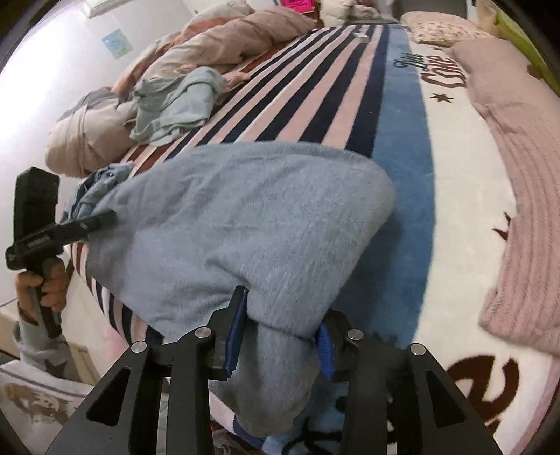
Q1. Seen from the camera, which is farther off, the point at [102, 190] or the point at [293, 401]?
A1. The point at [102, 190].

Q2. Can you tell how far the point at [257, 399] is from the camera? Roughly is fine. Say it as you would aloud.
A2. Eighty-one millimetres.

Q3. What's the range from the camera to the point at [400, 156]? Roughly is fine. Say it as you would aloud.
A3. One hundred seventy-nine millimetres.

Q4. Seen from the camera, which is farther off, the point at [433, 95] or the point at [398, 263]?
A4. The point at [433, 95].

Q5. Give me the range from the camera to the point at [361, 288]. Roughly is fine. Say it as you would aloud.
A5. One hundred forty millimetres.

